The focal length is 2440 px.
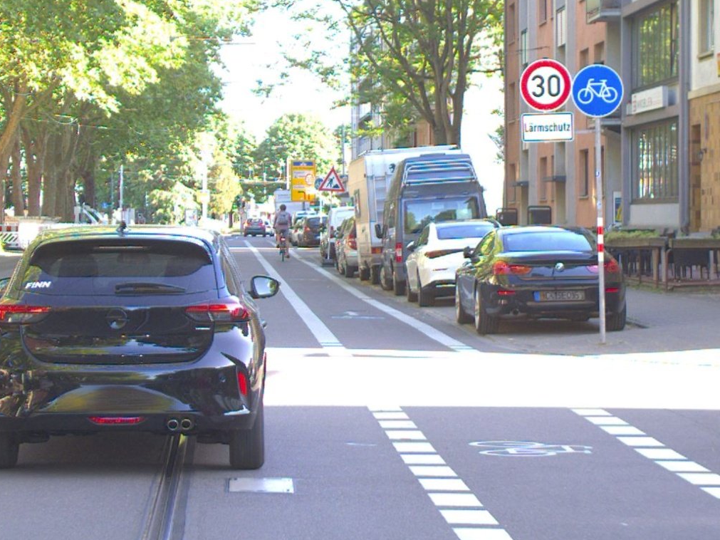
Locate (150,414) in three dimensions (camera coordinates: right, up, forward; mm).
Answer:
(-1162, -794, 13502)

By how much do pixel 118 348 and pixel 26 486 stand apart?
3.16 ft

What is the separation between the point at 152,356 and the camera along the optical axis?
533 inches

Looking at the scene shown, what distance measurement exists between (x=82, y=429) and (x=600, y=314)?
59.0ft

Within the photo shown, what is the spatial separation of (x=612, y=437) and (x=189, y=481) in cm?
387

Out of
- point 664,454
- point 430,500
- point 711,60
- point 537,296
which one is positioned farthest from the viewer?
point 711,60

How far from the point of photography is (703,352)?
26969 millimetres

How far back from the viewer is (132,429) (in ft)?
44.4

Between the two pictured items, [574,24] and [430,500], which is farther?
[574,24]

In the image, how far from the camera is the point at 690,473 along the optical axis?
49.9 ft

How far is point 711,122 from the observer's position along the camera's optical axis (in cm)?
5545

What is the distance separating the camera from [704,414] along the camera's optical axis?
19.0m

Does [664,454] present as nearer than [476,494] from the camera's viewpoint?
No

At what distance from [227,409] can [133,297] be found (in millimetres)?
818

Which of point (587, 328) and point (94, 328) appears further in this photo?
point (587, 328)

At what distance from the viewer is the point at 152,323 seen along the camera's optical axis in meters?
13.6

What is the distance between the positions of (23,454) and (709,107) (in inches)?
1690

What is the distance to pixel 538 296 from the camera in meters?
30.3

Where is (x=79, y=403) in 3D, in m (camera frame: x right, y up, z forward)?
(-1.56, -0.74, 13.49)

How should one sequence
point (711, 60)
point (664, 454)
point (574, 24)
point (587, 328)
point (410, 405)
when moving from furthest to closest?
point (574, 24)
point (711, 60)
point (587, 328)
point (410, 405)
point (664, 454)

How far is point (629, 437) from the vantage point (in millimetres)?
17098

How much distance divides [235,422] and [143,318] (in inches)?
30.4

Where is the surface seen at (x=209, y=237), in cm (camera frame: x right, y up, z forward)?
(-90, 19, 1445)
